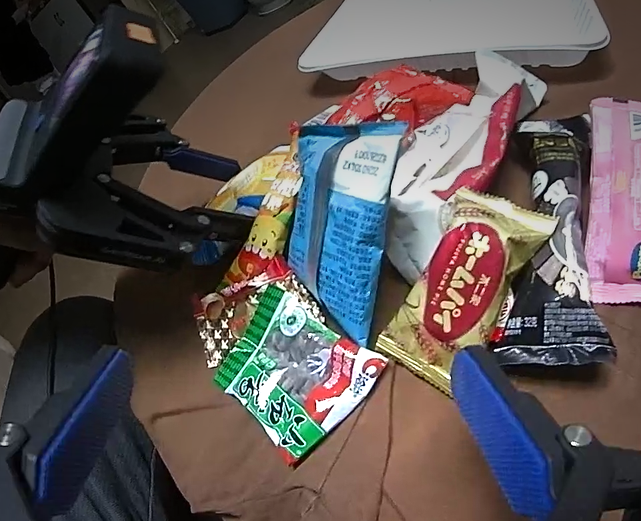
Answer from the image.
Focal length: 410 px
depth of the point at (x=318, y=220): 19.3 cm
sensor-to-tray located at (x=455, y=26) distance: 33.7 cm
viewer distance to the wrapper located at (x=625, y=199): 14.8 cm
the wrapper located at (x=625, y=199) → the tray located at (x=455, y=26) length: 27.5 cm
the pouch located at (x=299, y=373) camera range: 20.2 cm
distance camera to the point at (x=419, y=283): 17.2 cm
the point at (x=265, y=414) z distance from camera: 19.9 cm
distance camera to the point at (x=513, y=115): 19.0 cm
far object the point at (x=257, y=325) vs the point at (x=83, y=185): the point at (x=257, y=325)
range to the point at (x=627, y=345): 14.2 cm
